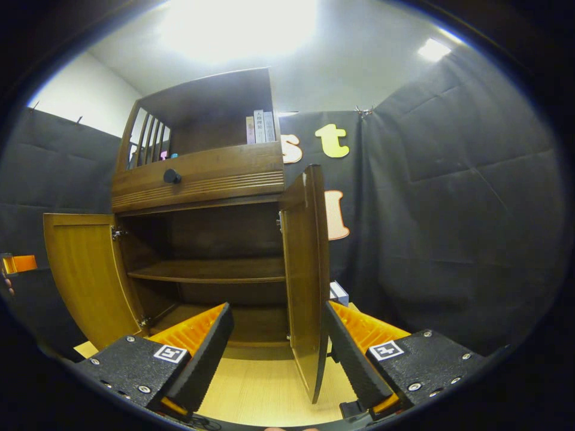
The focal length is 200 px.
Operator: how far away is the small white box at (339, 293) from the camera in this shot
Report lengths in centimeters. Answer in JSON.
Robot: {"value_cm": 54}
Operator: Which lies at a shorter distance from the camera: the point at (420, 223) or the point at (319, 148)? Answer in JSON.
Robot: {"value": "point at (420, 223)"}
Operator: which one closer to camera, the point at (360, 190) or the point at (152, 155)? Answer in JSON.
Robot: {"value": "point at (152, 155)"}
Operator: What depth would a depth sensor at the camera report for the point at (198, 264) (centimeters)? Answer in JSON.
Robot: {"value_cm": 55}
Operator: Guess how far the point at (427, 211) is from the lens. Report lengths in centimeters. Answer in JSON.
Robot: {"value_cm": 61}
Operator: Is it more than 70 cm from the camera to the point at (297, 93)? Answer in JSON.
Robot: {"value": true}
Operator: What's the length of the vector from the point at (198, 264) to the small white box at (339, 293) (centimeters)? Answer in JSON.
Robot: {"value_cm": 46}
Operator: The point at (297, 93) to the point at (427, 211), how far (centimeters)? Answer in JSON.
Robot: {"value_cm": 121}
